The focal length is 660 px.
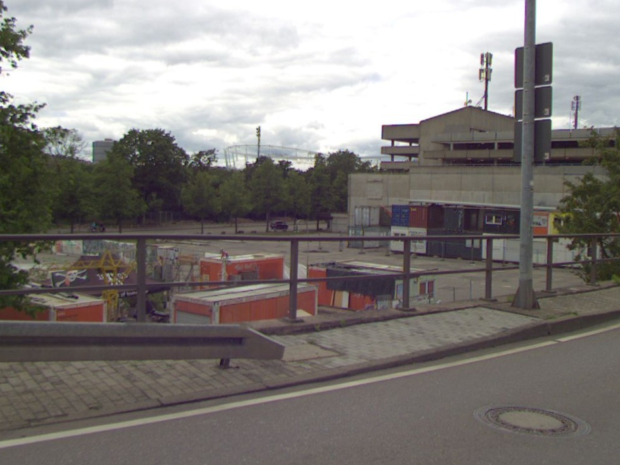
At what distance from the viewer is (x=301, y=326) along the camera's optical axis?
82.2 feet

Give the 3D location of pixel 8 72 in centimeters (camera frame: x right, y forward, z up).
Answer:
(-822, 1727, 417)

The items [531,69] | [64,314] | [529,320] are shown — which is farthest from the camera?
[64,314]

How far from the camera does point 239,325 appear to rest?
79.4 ft

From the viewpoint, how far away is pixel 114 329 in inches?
1033

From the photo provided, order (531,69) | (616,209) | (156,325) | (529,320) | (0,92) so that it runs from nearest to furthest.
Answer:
1. (529,320)
2. (531,69)
3. (0,92)
4. (616,209)
5. (156,325)

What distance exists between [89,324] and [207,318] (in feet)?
17.0

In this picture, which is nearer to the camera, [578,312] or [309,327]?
[578,312]

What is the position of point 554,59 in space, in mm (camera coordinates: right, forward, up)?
(3542, 9679, 2427)

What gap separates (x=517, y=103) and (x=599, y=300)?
370 centimetres

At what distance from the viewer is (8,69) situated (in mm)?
17245

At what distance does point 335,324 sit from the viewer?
117 ft

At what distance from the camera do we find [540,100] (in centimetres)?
986

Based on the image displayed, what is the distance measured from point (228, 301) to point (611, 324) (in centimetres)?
1546

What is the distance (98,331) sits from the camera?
25578 millimetres

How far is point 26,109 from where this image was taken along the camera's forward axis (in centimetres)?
1728

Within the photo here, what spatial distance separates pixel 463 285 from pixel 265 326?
3063cm

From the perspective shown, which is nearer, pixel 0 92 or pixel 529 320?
pixel 529 320

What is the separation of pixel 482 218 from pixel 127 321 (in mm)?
58031

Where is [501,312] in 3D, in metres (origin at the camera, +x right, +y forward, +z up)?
(2.73, 9.61, -1.10)

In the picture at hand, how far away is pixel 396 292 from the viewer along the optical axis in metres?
35.3

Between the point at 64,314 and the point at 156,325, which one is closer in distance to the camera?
the point at 64,314

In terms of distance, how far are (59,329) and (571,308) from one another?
1948 centimetres
